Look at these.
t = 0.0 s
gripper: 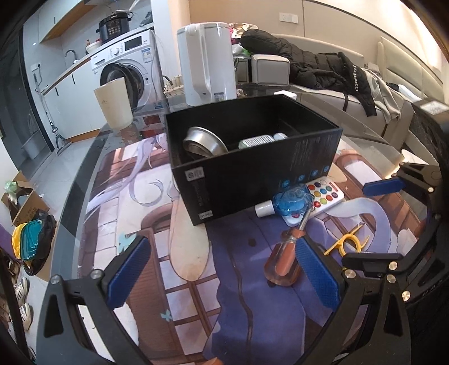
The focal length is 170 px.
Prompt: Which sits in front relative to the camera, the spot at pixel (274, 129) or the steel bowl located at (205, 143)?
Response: The steel bowl located at (205, 143), I think.

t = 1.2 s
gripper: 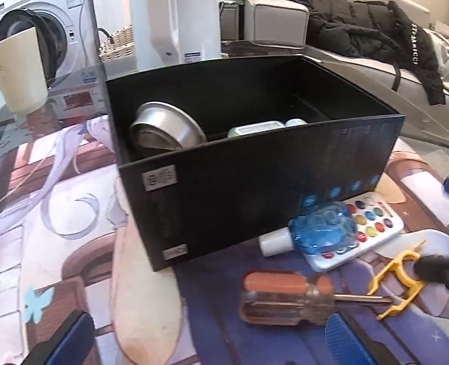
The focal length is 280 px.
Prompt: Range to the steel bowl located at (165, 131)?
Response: The camera is 16.9cm from the steel bowl located at (165, 131).

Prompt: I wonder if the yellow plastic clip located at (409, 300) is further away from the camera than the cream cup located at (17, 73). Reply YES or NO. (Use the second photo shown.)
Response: NO.

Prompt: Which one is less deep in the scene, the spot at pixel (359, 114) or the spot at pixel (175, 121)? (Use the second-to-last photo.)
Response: I'd say the spot at pixel (175, 121).

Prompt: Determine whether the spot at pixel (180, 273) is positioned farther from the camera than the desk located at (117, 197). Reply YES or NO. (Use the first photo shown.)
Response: NO.

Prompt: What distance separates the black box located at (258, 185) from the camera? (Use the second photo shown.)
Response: The camera is 13.5cm from the black box located at (258, 185).

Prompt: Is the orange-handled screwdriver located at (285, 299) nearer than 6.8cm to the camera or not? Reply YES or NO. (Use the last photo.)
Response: NO.

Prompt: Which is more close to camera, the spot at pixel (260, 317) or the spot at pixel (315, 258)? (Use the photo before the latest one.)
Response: Going with the spot at pixel (315, 258).

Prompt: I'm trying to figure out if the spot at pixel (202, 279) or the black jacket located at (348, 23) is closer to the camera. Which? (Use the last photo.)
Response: It looks like the spot at pixel (202, 279) is nearer.

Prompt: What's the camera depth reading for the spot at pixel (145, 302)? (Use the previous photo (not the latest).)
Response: It's about 11.1cm away.

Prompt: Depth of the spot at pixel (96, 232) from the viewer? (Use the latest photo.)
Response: It's 16.6cm away.

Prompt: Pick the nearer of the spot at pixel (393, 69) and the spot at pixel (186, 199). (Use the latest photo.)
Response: The spot at pixel (186, 199) is the nearer one.

